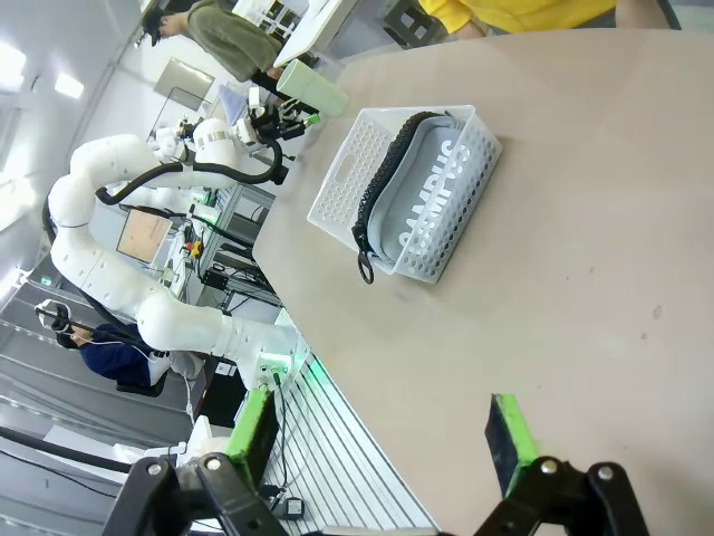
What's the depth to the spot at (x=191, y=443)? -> 111.9 centimetres
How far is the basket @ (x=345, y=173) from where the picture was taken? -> 67.1 centimetres
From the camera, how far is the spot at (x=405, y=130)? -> 46.2 centimetres
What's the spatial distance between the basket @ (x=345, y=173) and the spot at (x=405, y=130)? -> 22.3 centimetres
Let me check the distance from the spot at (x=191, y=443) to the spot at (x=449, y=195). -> 110.7 centimetres
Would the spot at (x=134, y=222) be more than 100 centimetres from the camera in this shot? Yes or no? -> yes
